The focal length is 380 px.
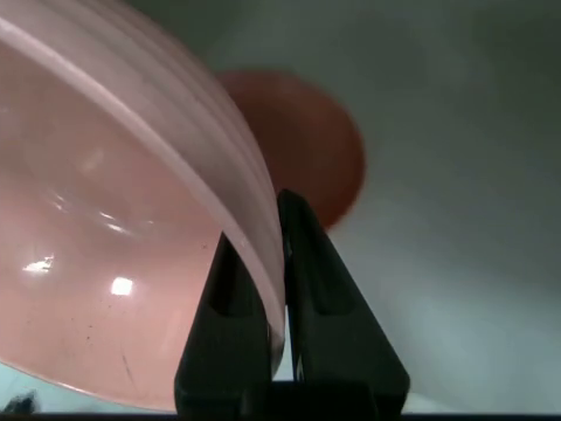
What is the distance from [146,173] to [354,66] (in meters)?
0.215

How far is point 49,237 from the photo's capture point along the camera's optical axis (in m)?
0.145

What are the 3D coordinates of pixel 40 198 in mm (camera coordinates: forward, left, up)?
(140, 94, 5)

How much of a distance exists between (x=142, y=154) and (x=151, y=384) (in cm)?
8.4

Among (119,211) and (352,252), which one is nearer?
(119,211)

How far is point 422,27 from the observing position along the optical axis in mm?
314

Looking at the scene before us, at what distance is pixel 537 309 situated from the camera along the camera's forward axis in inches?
8.18

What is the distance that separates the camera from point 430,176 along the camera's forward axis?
24.6cm

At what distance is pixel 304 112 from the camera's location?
0.258m

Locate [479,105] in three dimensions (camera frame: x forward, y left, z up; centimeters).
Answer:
(27.5, -13.5, 7.2)

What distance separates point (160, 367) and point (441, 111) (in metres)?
0.240

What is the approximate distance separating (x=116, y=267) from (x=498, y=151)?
23.9 cm

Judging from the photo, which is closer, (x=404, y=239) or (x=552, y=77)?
(x=404, y=239)

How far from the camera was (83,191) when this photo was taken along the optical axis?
0.140m

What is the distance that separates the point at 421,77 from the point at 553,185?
0.111m

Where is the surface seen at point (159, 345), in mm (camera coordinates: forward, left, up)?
(140, 46, -51)

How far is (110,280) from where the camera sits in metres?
0.148

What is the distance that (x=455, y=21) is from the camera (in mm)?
317

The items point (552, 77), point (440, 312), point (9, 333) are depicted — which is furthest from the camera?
point (552, 77)

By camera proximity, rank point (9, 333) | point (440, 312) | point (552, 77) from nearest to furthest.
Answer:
point (9, 333) < point (440, 312) < point (552, 77)

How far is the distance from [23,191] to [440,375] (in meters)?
0.203

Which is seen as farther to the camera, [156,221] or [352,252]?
[352,252]

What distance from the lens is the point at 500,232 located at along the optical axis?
0.751 ft
